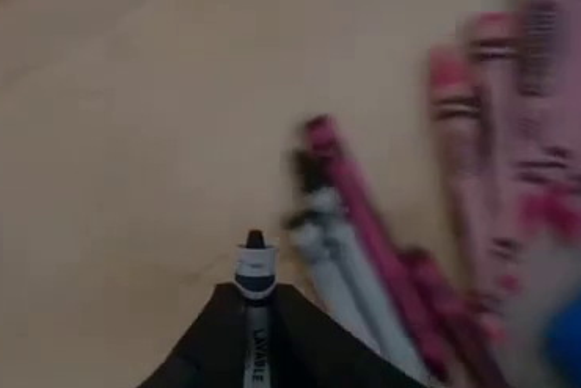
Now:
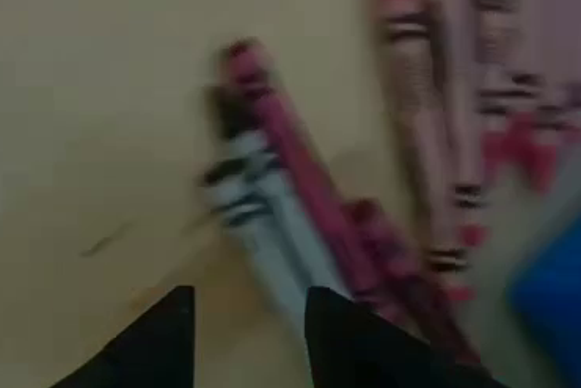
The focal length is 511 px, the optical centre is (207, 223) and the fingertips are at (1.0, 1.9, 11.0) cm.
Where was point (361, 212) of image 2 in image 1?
[415, 260]
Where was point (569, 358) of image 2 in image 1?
out of view
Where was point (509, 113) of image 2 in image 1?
[546, 182]
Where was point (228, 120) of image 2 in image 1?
[307, 177]
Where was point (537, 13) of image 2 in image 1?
[571, 99]
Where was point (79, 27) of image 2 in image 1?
[192, 98]
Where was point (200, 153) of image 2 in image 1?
[284, 201]
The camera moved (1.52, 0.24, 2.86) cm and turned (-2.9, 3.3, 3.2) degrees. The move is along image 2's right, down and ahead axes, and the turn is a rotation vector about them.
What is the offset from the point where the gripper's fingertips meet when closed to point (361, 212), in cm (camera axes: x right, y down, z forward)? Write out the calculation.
In image 1: (415, 260)
Lens distortion: small
Corrected for the turn = (415, 260) rotated by (2.9, -3.3, -3.2) degrees = (382, 223)
Disparity in x = 382 − 361 = 21 px
Pixels from centre = 382 − 207 = 175 px
Depth = (focal length × move right − pixels from centre × move ahead) / disparity = (511 × 1.52 − 175 × 2.86) / 21 = (776.72 − 500.5) / 21 = 276.22 / 21 = 13.2 cm
Right of the camera = (x − centre x) × depth / focal length = (361 − 207) × 13.2 / 511 = 4.0 cm
Down from the camera = (y − centre y) × depth / focal length = (212 − 223) × 13.2 / 511 = -0.3 cm
From the fingertips = (right, down, depth) − fingertips = (4.0, -0.3, 13.2) − (1.0, 1.9, 11.0) = (3.0, -2.2, 2.2) cm
Is that point where the fingertips would close? no
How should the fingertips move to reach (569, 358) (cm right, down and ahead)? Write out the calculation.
In image 1: out of view, so can't triangulate
Depth by eye ≈ 13.4 cm
Right of the camera = (x − centre x) × depth / focal length = (569 − 207) × 13.4 / 511 = 9.5 cm
Down from the camera = (y − centre y) × depth / focal length = (358 − 223) × 13.4 / 511 = 3.5 cm
From the fingertips = (right, down, depth) − fingertips = (9.5, 3.5, 13.4) − (1.0, 1.9, 11.0) = (8.5, 1.6, 2.4) cm
Is that point where the fingertips would close? no
